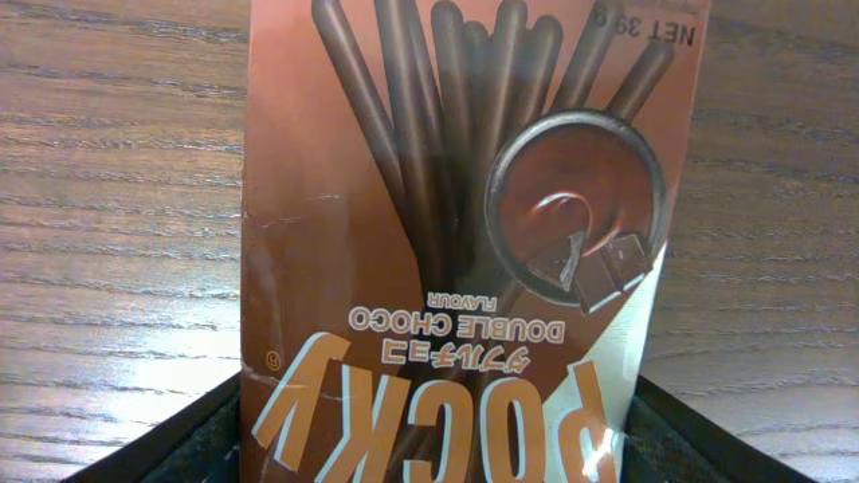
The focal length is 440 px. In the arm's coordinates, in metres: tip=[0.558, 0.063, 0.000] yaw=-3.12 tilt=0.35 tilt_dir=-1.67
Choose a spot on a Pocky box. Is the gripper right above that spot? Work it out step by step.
Pocky box: pixel (470, 122)
Spot straight below the gripper: (424, 399)
Error right in the image ≈ 0.006 m
Error up in the image ≈ 0.055 m
Image right, in the arm's axes = (cos(yaw), sin(yaw)) = (cos(-3.12), sin(-3.12)) = (-1.000, -0.022)
Image up, in the arm's axes = (-sin(yaw), cos(yaw)) = (0.022, -1.000)
Move = error right × image right + error up × image up = 0.006 × (-1.000, -0.022) + 0.055 × (0.022, -1.000) = (-0.005, -0.055) m
Goal = tip + move = (0.558, 0.063) + (-0.005, -0.055) = (0.553, 0.008) m
Length of the move = √((-0.005)² + (-0.055)²) = 0.055 m
Lined up (within 0.02 m)? 0.055 ≥ 0.02, so no
